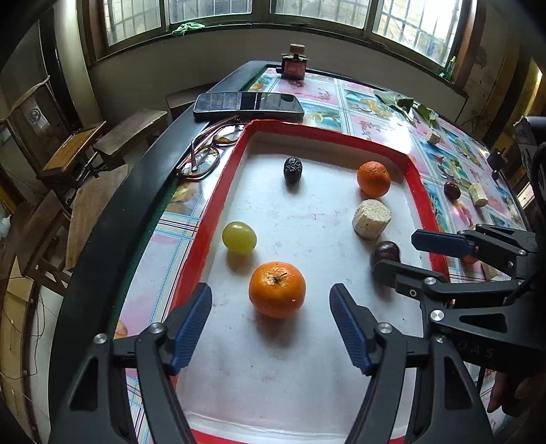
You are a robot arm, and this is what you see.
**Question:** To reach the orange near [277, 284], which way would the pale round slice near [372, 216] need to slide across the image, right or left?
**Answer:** left

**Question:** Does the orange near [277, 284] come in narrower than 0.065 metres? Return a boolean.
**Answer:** true

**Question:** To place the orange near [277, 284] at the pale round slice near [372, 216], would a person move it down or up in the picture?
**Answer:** up

